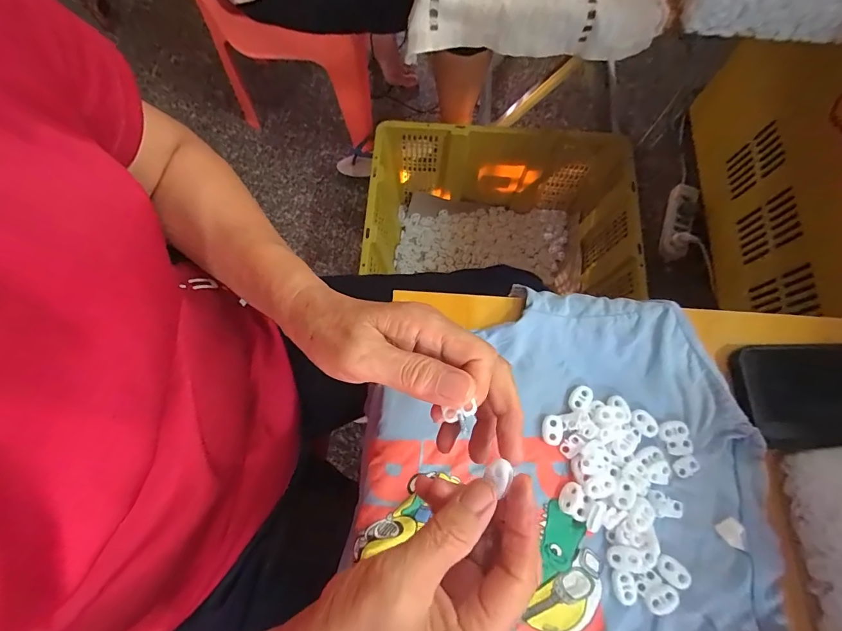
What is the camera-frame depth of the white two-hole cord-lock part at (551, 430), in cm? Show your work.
Opposite edges: (553, 415), (553, 446)
True size across the line of sight ≈ 2.4 cm
Apparent size = 446 − 415 = 31 px
Focal length ≈ 400 px
Depth = focal length × true size ÷ apparent size = 400 × 2.4 ÷ 31 = 31.0 cm
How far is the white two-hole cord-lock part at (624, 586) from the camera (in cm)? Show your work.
Opposite edges: (621, 570), (628, 606)
True size across the line of sight ≈ 2.6 cm
Apparent size = √((628 − 621)² + (606 − 570)²) = 37 px
Depth = focal length × true size ÷ apparent size = 400 × 2.6 ÷ 37 = 28.1 cm
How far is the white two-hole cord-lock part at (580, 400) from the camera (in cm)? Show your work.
Opposite edges: (580, 385), (580, 411)
True size across the line of sight ≈ 2.0 cm
Apparent size = 411 − 385 = 26 px
Depth = focal length × true size ÷ apparent size = 400 × 2.0 ÷ 26 = 30.8 cm
